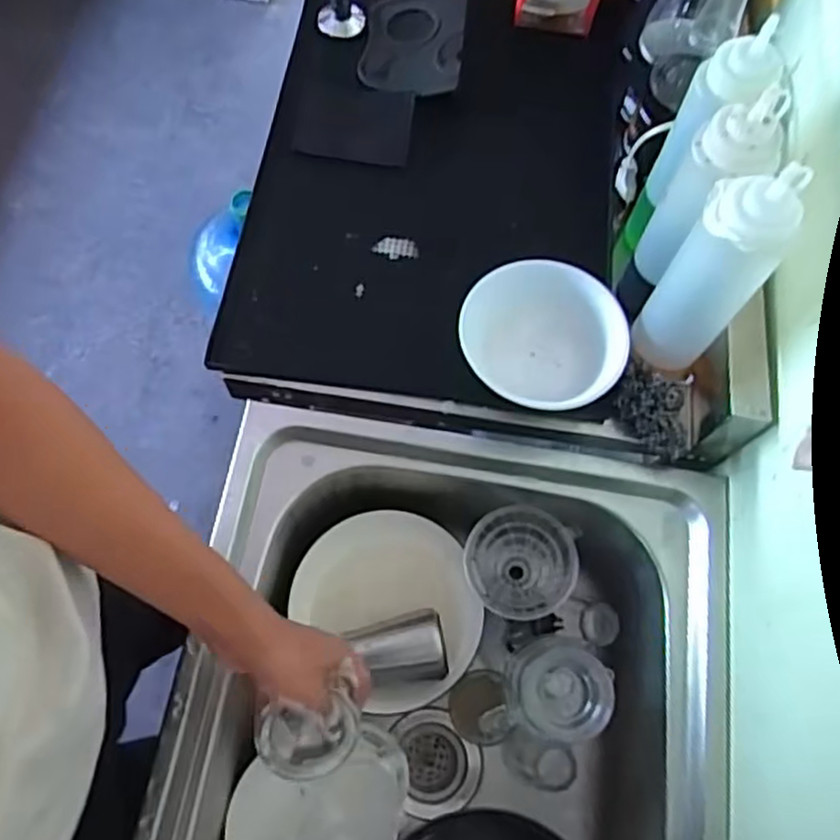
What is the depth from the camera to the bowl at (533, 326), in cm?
69.3
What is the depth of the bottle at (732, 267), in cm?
61.3
